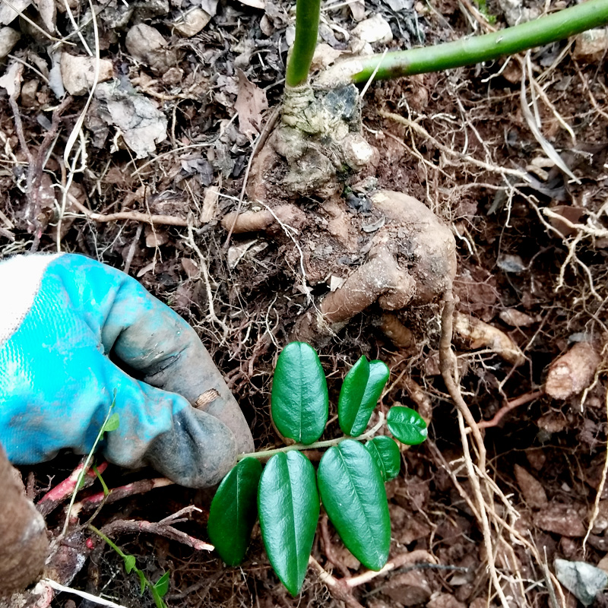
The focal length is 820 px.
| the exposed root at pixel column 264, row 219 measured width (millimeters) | 9 |
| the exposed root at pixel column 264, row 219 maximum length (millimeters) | 37 |
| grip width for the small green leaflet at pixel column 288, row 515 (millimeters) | 22 |
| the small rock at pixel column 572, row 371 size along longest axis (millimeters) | 32 |
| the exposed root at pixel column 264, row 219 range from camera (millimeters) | 366 |
